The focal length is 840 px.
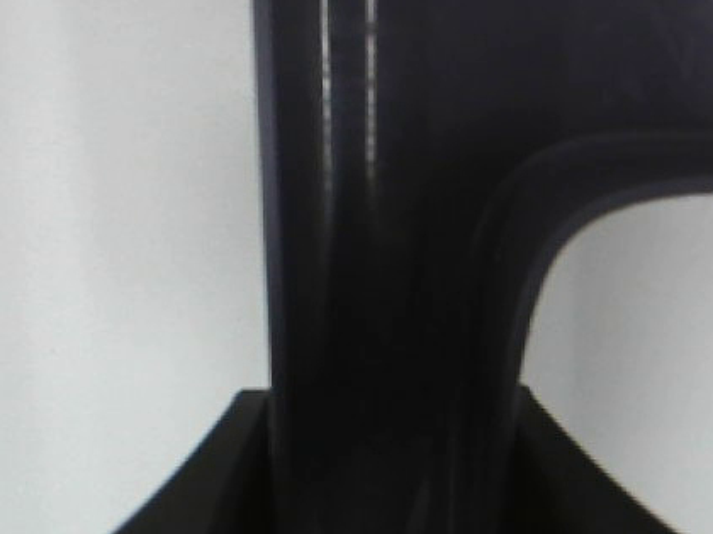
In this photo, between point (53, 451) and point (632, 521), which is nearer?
point (632, 521)

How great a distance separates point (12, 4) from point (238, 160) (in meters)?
0.06

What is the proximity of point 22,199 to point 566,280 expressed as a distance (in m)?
0.13

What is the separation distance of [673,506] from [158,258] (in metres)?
0.15

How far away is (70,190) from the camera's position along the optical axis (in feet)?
0.65

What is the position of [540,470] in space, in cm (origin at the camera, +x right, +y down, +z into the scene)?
(2.1, 2.3, 9.6)

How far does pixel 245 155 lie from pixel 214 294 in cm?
3.6

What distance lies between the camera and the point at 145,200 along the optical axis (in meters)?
0.20

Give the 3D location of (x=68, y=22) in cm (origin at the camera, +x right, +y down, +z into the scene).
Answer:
(-6.3, -5.4, 18.5)

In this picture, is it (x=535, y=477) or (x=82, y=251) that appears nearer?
(x=535, y=477)

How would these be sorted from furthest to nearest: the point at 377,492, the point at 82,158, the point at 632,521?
1. the point at 82,158
2. the point at 377,492
3. the point at 632,521

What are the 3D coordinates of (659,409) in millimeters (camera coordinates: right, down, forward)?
(77, 36, 215)

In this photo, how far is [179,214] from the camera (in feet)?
0.66

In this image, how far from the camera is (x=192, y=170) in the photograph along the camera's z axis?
0.20 m

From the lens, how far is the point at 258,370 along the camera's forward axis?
21.4 cm

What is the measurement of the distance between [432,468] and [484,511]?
11mm

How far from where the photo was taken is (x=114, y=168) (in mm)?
196

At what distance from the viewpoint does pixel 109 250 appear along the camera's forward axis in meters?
0.20

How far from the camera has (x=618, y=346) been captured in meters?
0.21

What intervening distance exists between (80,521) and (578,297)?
0.474 ft

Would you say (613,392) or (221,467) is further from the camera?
(613,392)

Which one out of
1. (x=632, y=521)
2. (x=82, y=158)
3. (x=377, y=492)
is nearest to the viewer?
(x=632, y=521)

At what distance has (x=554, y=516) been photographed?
0.09 m
